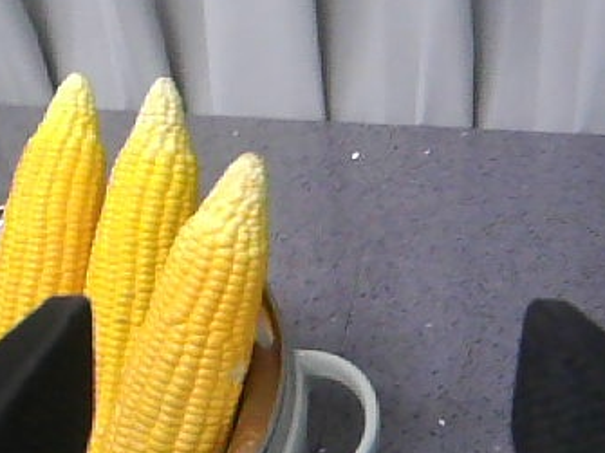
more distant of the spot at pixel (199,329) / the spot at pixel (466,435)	the spot at pixel (466,435)
